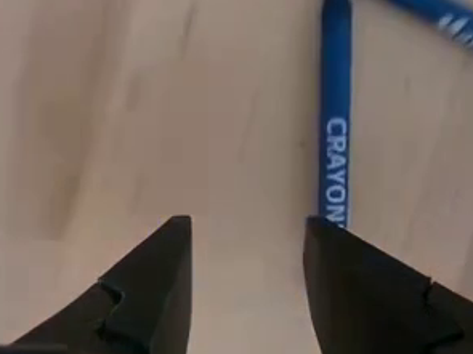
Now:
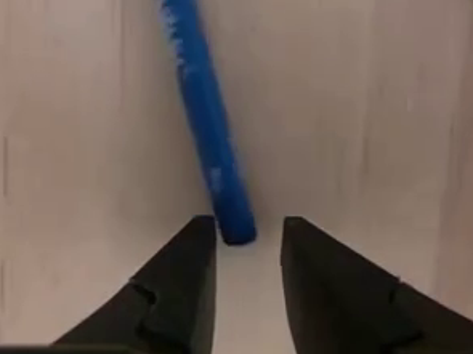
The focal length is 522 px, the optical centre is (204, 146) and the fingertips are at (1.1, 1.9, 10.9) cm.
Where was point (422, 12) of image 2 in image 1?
[468, 149]
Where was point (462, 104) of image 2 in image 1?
out of view
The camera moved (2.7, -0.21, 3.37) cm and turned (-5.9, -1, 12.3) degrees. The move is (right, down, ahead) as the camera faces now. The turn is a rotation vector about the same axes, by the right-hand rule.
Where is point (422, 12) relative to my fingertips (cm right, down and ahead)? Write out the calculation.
In image 1: (468, 149)
Lens distortion: small
With the camera's turn undone = (468, 149) rotated by (5.9, 1, -12.3) degrees = (471, 37)
Parallax in x = 471 - 422 = 49 px
Pixels from centre = 471 - 204 = 267 px
Depth = (focal length * move right - pixels from centre * move ahead) / parallax = (522 * 2.7 - 267 * 3.37) / 49 = (1409.4 - 899.79) / 49 = 509.61 / 49 = 10.4 cm
Right of the camera = (x - centre x) * depth / focal length = (422 - 204) * 10.4 / 522 = 4.3 cm
Down from the camera = (y - centre y) * depth / focal length = (12 - 146) * 10.4 / 522 = -2.7 cm
Offset = (right, down, depth) - fingertips = (4.3, -2.7, 10.4) - (1.1, 1.9, 10.9) = (3.2, -4.6, -0.5) cm
Is that point where the fingertips would close? no
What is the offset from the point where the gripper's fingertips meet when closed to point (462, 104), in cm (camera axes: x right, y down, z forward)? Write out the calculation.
In image 1: out of view, so can't triangulate
Depth ≈ 10.5 cm
Right of the camera = (x - centre x) * depth / focal length = (462 - 204) * 10.5 / 522 = 5.2 cm
Down from the camera = (y - centre y) * depth / focal length = (104 - 146) * 10.5 / 522 = -0.8 cm
Offset = (right, down, depth) - fingertips = (5.2, -0.8, 10.5) - (1.1, 1.9, 10.9) = (4.1, -2.7, -0.4) cm
Is that point where the fingertips would close? no
